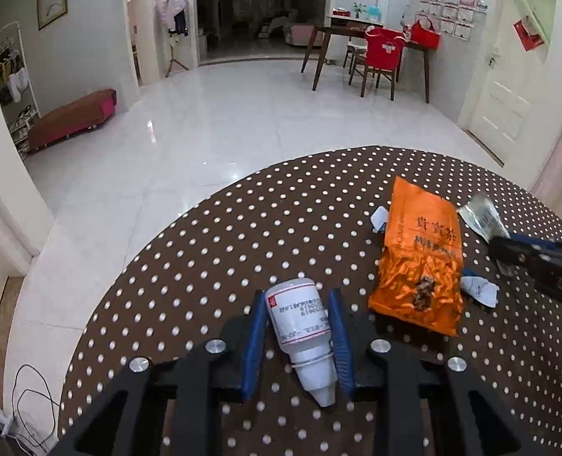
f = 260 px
I'm wondering how far the round dotted table at pixel (210,262) is from the orange tea bag at pixel (421,258). Report lengths in centimeters.
Answer:
Approx. 13.1 cm.
Tell me the distance from the viewpoint to the orange tea bag at pixel (421,258). Report lengths in centimeters.
Answer:
Approx. 13.7 cm.
the round dotted table at pixel (210,262) vs the small white plastic bottle at pixel (300,321), which is further away
Answer:
The round dotted table.
The spot at pixel (205,52) farther than the red chair at pixel (381,58) by? Report lengths in centimeters.
Answer:
Approx. 171.4 cm.
The spot at pixel (143,155): more than 100 cm from the lens or not?
Answer:
Yes.
